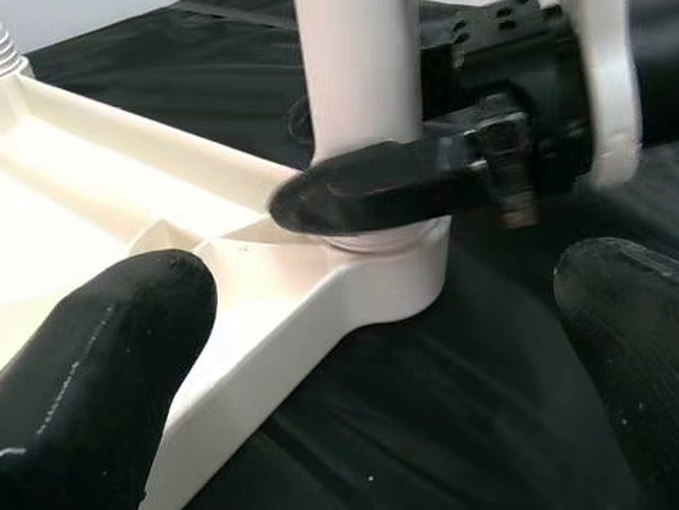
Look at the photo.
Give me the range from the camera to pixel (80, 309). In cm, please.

7

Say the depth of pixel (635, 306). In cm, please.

8

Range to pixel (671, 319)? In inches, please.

3

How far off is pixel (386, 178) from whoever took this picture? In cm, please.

16

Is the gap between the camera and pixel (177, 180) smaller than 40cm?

Yep.

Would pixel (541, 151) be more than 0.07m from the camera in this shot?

Yep.

